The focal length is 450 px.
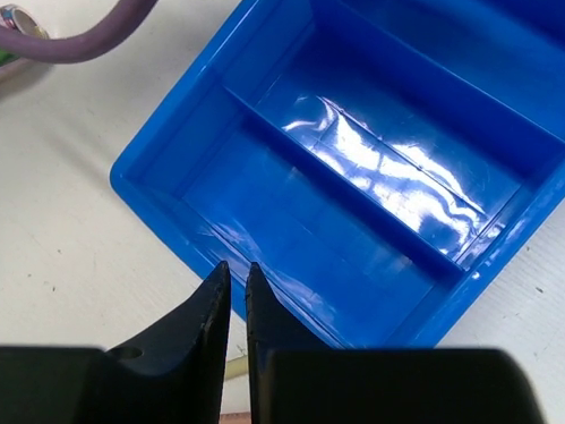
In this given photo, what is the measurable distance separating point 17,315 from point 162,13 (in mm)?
284

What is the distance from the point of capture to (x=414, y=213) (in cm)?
30.0

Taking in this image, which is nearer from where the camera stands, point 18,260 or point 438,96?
point 438,96

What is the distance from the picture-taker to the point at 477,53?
30.6 cm

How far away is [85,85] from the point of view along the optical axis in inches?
14.87

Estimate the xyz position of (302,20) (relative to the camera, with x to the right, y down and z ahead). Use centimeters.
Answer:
(1.4, -13.1, 30.8)

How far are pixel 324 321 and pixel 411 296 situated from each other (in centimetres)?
6.0

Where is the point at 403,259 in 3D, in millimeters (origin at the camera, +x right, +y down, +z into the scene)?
(80, 31, 297)

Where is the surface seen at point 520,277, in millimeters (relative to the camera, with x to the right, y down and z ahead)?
(149, 41, 283)

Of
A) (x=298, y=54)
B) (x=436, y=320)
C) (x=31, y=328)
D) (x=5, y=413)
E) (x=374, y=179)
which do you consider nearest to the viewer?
(x=5, y=413)

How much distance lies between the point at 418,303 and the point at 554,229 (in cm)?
9.5

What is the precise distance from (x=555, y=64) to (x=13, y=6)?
41.3 centimetres

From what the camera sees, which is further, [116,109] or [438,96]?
[116,109]

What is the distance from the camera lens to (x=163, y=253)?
1.111 ft

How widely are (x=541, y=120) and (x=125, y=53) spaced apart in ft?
1.049

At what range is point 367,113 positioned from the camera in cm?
31.7

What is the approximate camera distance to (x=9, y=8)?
0.355 meters

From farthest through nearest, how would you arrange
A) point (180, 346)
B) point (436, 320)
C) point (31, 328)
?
1. point (31, 328)
2. point (436, 320)
3. point (180, 346)

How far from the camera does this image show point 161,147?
10.77 inches

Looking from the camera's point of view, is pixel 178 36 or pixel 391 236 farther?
pixel 178 36

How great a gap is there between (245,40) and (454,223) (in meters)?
0.176

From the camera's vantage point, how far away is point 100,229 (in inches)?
13.93

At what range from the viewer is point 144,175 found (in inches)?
10.94
